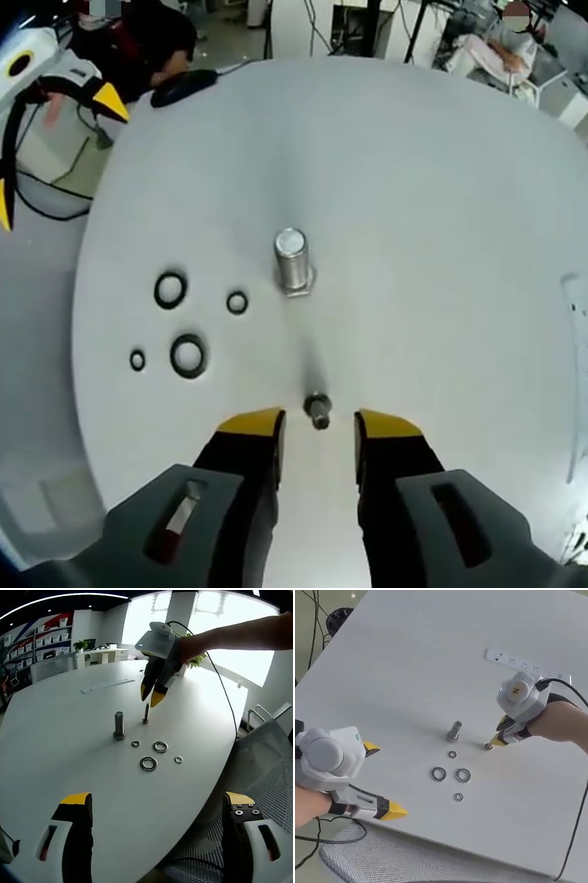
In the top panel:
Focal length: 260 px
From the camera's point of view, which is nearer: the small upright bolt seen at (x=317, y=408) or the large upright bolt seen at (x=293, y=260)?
The large upright bolt, by the look of it.
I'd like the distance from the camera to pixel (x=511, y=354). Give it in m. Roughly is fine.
The depth is 0.18 meters.
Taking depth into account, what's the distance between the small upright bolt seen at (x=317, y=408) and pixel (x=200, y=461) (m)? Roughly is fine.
Around 0.11 meters, point to point.
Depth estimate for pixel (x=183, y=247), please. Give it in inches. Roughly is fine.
Approximately 9 inches.
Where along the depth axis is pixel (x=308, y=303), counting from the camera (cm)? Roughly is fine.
It's 20 centimeters away.
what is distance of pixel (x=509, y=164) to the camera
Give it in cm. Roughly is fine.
It's roughly 24 centimeters from the lens.
